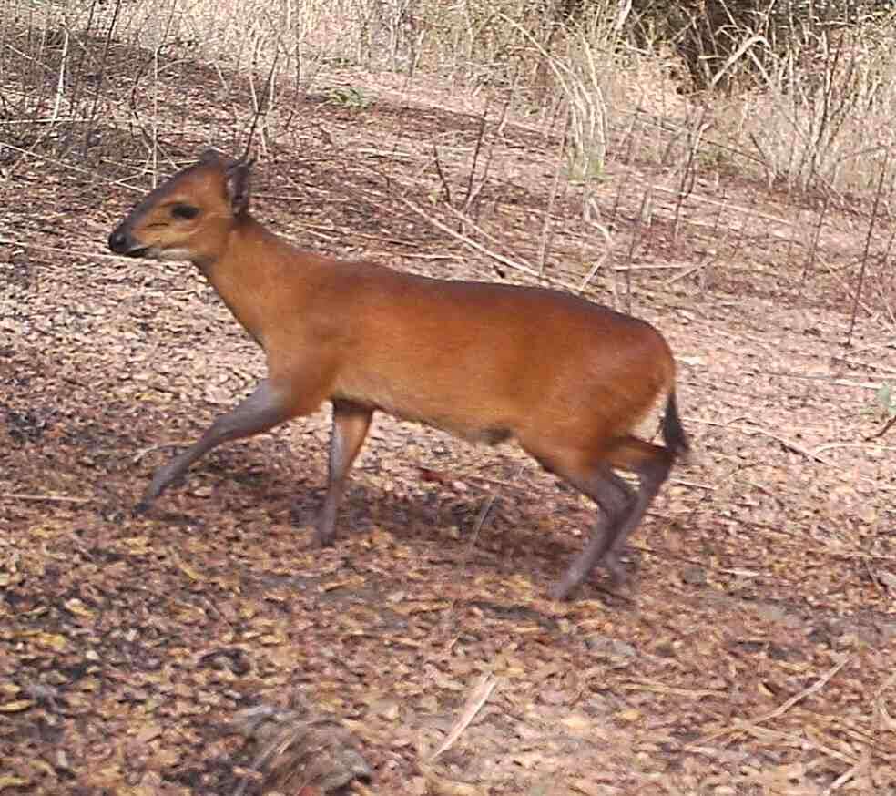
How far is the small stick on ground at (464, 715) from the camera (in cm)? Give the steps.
Opposite edges: (491, 674), (435, 761)
Real size ≈ 18.2 cm
Size in the image = √((491 - 435)² + (761 - 674)²) = 103 px
Focal length ≈ 1500 px
Distance = focal length × real size / size in the image = 1500 × 18.2 / 103 = 265.0 cm
